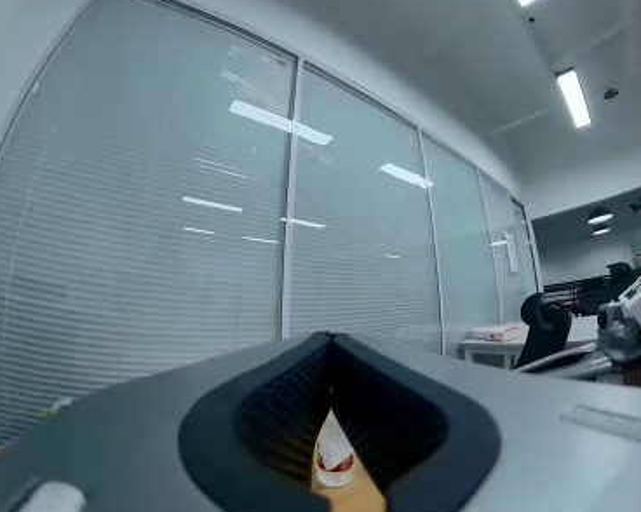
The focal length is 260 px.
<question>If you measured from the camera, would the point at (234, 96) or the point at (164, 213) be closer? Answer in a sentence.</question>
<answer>The point at (164, 213) is nearer.</answer>
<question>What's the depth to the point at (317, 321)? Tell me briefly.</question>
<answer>Estimated at 1.061 m.</answer>
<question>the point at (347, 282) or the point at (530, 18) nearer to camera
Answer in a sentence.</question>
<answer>The point at (347, 282) is closest.</answer>
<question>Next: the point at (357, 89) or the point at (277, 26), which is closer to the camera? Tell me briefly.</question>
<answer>Closer: the point at (277, 26)</answer>
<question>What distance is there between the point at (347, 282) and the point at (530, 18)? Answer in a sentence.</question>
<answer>I get 3.085 m.</answer>
